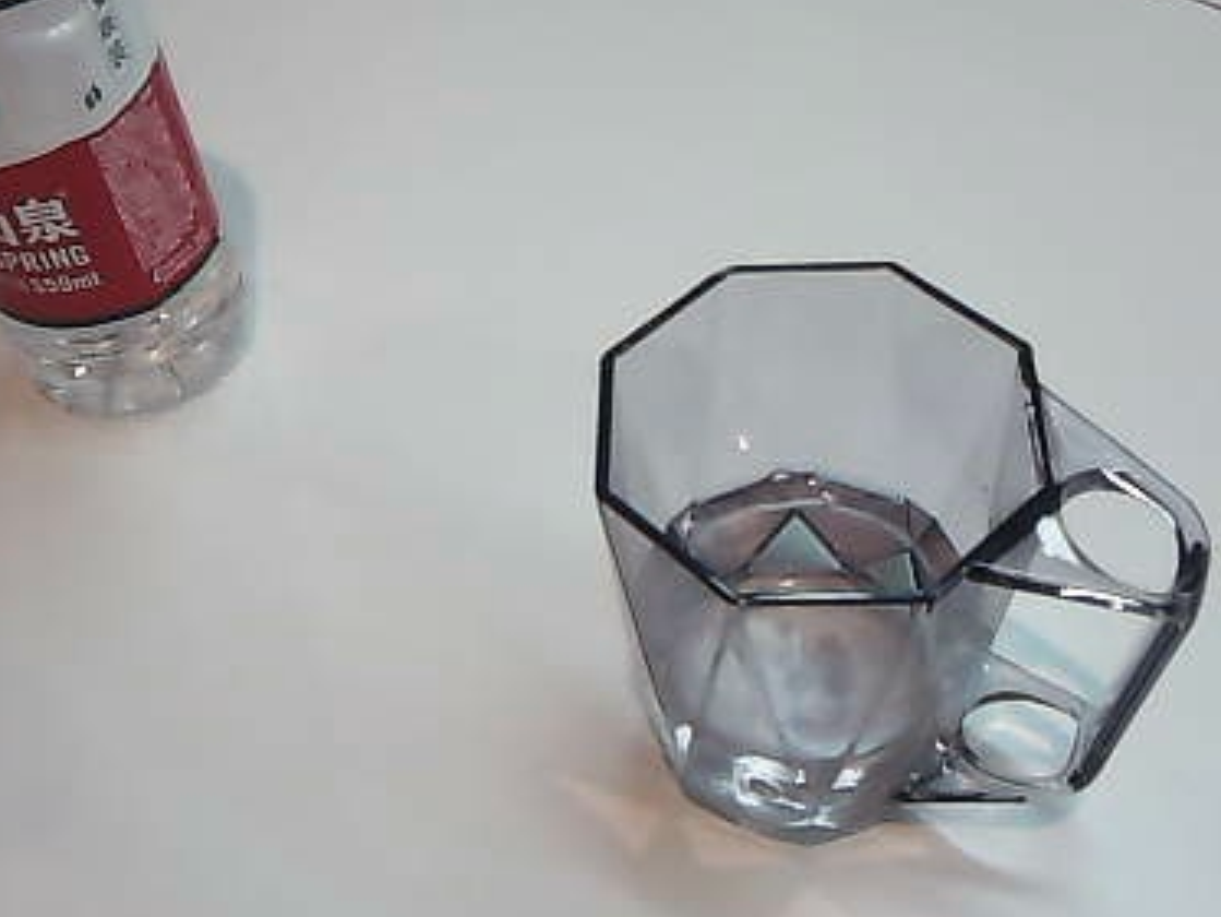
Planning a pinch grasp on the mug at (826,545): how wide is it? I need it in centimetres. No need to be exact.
10 cm
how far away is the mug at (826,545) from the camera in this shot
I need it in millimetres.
334 mm
